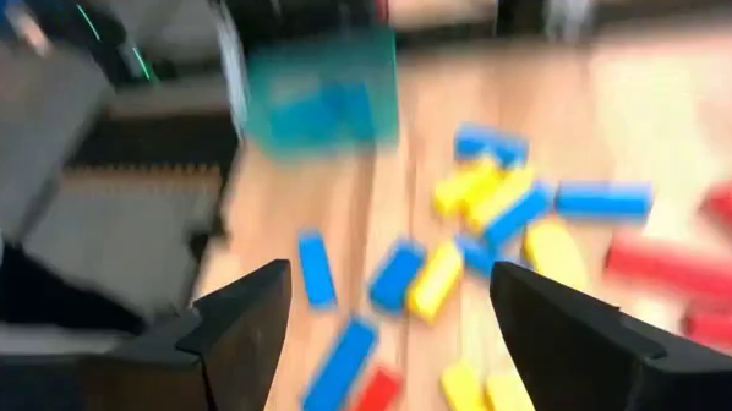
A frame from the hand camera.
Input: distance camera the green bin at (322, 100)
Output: About 50.8 cm from the camera.
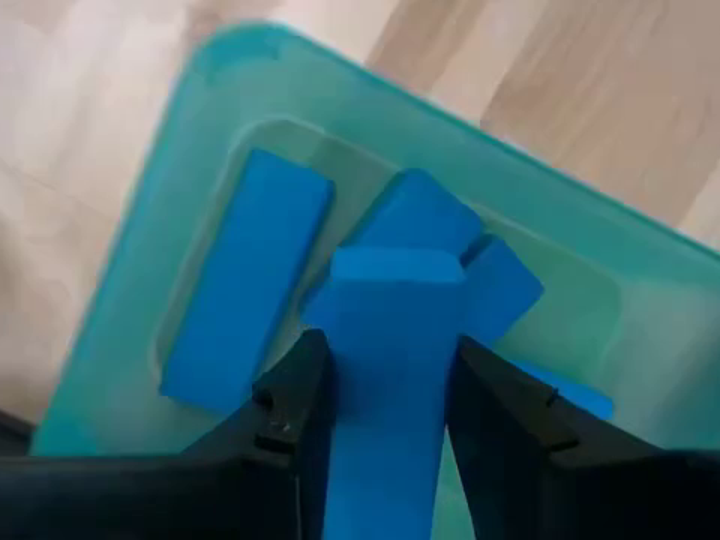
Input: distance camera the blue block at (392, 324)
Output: About 8.6 cm from the camera.
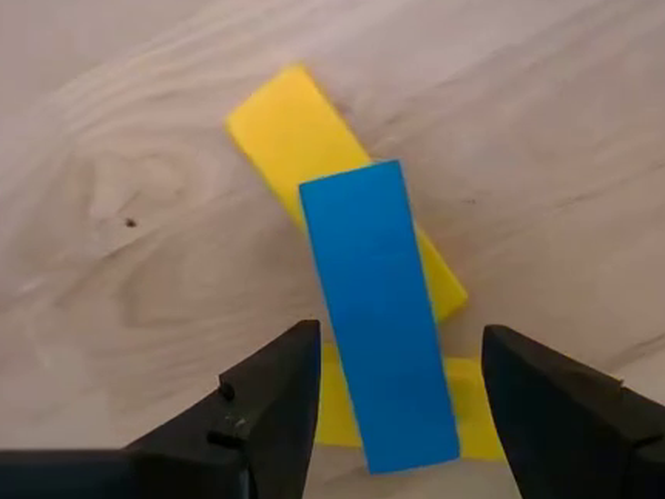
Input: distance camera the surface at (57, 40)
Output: About 14.0 cm from the camera.
